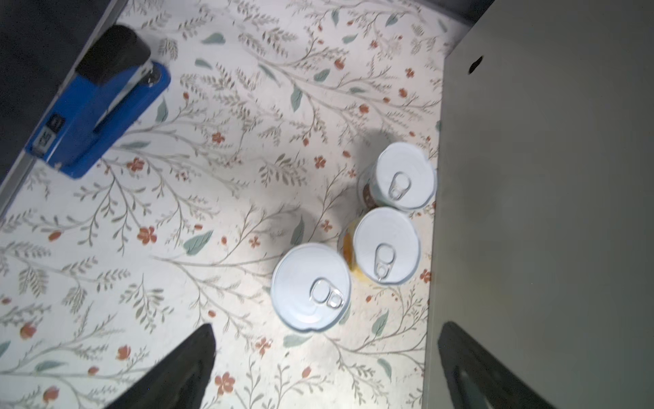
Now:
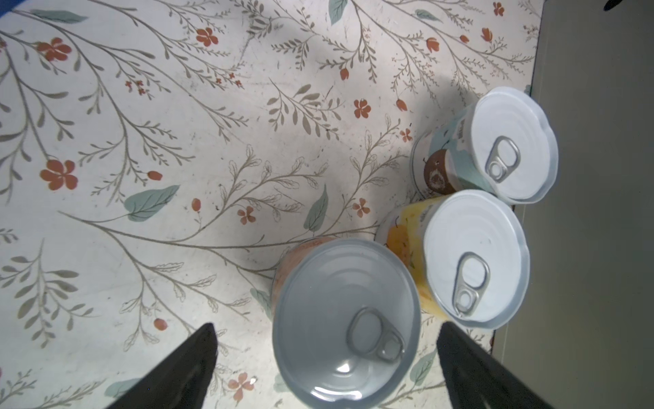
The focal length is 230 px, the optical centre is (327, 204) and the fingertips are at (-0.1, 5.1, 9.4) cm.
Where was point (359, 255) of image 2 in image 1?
[312, 252]
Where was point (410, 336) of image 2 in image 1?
[347, 294]
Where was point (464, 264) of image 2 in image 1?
[379, 251]
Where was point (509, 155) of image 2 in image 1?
[403, 182]
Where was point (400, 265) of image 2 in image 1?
[338, 255]
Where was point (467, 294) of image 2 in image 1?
[383, 267]
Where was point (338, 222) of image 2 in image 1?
[312, 237]
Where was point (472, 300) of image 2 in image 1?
[386, 270]
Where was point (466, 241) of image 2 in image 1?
[380, 237]
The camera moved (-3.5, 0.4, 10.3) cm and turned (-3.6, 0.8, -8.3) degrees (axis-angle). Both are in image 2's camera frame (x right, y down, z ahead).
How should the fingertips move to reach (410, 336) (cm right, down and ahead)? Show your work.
In image 1: (347, 294)
Lens distortion: small
Corrected for the turn = (347, 294) rotated by (3.6, -0.8, 8.3) degrees = (332, 279)
Disparity in x = 332 - 410 = -78 px
Pixels from centre = 332 - 327 = 5 px
Depth = (focal length * move right - pixels from centre * move ahead) / disparity = (230 * (-3.5) - 5 * 10.3) / (-78) = (-805 - 51.5) / (-78) = -856.5 / (-78) = 11.0 cm
Right of the camera ~ 4.0 cm
Down from the camera ~ 5.9 cm
Offset = (right, down, depth) - fingertips = (4.0, 5.9, 11.0) - (-0.1, 5.1, 9.4) = (4.1, 0.8, 1.6) cm
Between the fingers? maybe
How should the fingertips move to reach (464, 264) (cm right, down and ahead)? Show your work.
In image 1: (379, 251)
Lens distortion: small
Corrected for the turn = (379, 251) rotated by (3.6, -0.8, 8.3) degrees = (369, 243)
Disparity in x = 369 - 464 = -95 px
Pixels from centre = 369 - 327 = 42 px
Depth = (focal length * move right - pixels from centre * move ahead) / disparity = (230 * (-3.5) - 42 * 10.3) / (-95) = (-805 - 432.6) / (-95) = -1237.6 / (-95) = 13.0 cm
Right of the camera ~ 7.7 cm
Down from the camera ~ 3.2 cm
Offset = (right, down, depth) - fingertips = (7.7, 3.2, 13.0) - (-0.1, 5.1, 9.4) = (7.8, -1.9, 3.6) cm
Between the fingers? no
